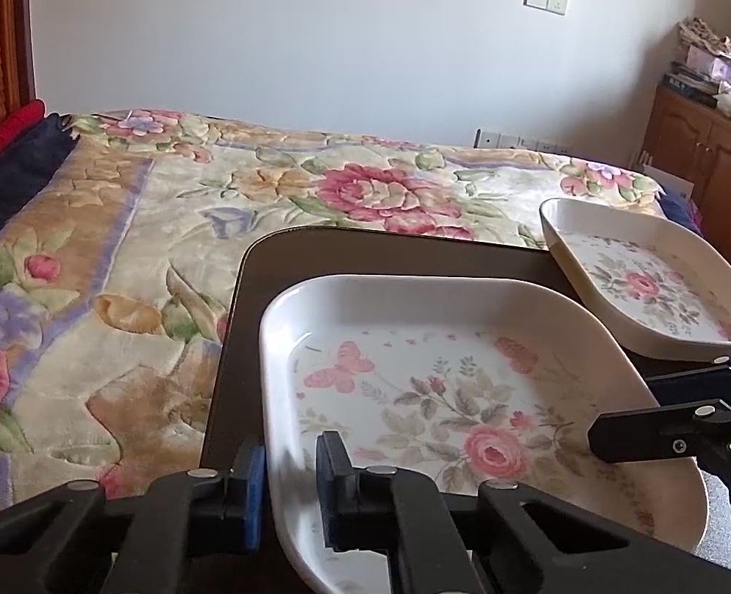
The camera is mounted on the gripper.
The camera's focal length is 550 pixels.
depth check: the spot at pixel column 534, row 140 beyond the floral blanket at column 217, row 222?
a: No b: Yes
b: Yes
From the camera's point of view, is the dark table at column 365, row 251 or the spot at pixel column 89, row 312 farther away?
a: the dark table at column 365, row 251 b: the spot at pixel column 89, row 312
b: the spot at pixel column 89, row 312
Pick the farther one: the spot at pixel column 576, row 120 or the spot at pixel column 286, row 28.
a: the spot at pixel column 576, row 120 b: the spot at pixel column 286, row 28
a: the spot at pixel column 576, row 120
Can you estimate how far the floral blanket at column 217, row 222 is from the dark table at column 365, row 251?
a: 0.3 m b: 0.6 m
b: 0.6 m
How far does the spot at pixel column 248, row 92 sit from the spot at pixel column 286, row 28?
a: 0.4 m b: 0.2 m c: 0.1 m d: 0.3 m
d: 0.3 m
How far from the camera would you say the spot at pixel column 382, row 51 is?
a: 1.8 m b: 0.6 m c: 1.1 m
a: 1.8 m
